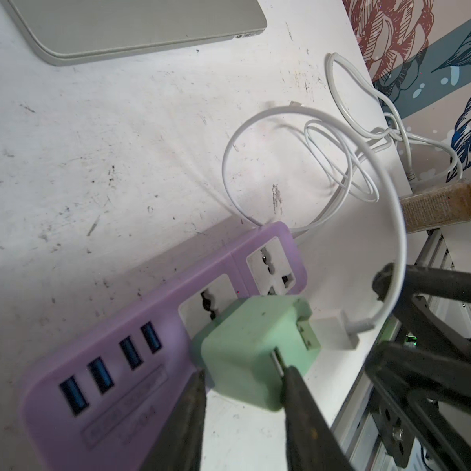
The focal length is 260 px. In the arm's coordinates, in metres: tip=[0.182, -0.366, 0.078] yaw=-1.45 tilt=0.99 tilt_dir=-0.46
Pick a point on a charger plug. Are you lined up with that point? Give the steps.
Charger plug: at (261, 324)
Going straight down, the gripper lands at: (241, 380)
Gap right in the image ≈ 0.010 m
Gap up in the image ≈ 0.017 m
Image right, in the arm's axes = (cos(yaw), sin(yaw)) = (cos(-1.45), sin(-1.45)) = (0.121, -0.993)
Image up, in the arm's axes = (-sin(yaw), cos(yaw)) = (0.993, 0.121)
Move = gap right × image right + gap up × image up = 0.010 × (0.121, -0.993) + 0.017 × (0.993, 0.121) = (0.018, -0.008) m
New position = tip + move = (0.182, -0.366) + (0.018, -0.008) = (0.200, -0.374) m
Length of the move = √(0.018² + (-0.008)²) = 0.01970 m
Lined up (within 0.02 m)? 0.01970 < 0.02, so yes
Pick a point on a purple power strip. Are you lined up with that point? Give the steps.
Purple power strip: at (89, 429)
Going straight down, the gripper lands at: (241, 380)
Gap right in the image ≈ -0.039 m
Gap up in the image ≈ -0.015 m
Image right, in the arm's axes = (cos(yaw), sin(yaw)) = (cos(-1.45), sin(-1.45)) = (0.121, -0.993)
Image up, in the arm's axes = (-sin(yaw), cos(yaw)) = (0.993, 0.121)
Move = gap right × image right + gap up × image up = -0.039 × (0.121, -0.993) + (-0.015) × (0.993, 0.121) = (-0.020, 0.037) m
New position = tip + move = (0.182, -0.366) + (-0.020, 0.037) = (0.162, -0.329) m
Length of the move = √((-0.020)² + 0.037²) = 0.042 m
Lined up (within 0.02 m)? 0.042 ≥ 0.02, so no
